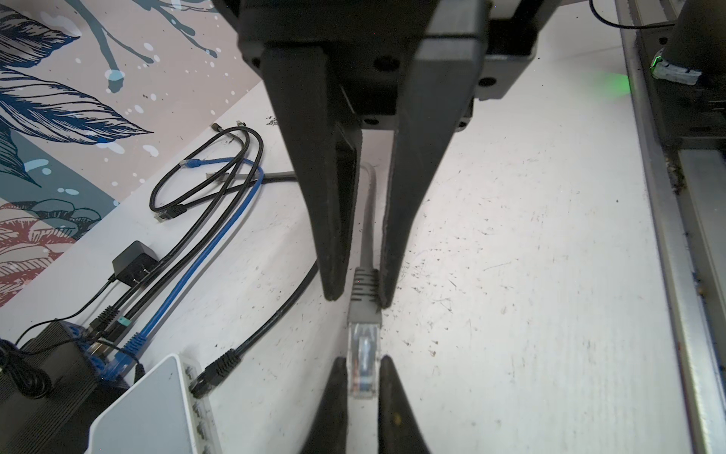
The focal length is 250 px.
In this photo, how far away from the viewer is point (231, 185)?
0.39 m

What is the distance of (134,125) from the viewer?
514 millimetres

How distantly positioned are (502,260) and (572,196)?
0.08m

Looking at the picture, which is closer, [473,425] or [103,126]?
[473,425]

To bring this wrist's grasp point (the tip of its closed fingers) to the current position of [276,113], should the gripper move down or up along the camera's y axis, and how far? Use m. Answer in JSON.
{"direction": "up", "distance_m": 0.081}

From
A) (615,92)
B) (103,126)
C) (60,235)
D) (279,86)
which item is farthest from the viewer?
(103,126)

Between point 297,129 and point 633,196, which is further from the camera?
point 633,196

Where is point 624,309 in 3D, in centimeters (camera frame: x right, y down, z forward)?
(15.3, 4.8, 14.8)

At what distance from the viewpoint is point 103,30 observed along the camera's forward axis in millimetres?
462

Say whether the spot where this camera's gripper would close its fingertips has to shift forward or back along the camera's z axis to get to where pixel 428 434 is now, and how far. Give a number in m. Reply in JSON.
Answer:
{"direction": "forward", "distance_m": 0.047}

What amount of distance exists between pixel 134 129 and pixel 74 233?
0.21 metres

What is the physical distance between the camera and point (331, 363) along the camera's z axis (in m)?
0.18

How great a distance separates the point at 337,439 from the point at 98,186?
65.3 centimetres

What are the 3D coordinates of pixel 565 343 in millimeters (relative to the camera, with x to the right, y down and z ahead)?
(118, 66, 147)

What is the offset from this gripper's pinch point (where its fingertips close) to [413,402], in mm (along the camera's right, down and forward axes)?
(32, 50, 58)

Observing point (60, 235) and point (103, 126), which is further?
point (103, 126)

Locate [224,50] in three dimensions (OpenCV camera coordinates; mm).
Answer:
(-343, -399, 637)

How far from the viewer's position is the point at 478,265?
191 millimetres

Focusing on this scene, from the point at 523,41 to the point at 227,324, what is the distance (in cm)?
26.6

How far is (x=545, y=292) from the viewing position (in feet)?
0.55

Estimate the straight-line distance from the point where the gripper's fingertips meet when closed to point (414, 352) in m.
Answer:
0.09

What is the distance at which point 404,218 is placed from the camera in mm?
81

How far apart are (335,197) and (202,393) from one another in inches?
7.46

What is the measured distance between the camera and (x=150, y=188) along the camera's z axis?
471 millimetres

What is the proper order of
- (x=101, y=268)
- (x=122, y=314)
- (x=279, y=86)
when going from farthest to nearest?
(x=101, y=268) → (x=122, y=314) → (x=279, y=86)

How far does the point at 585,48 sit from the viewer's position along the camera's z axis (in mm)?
317

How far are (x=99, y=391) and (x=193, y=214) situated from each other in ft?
0.70
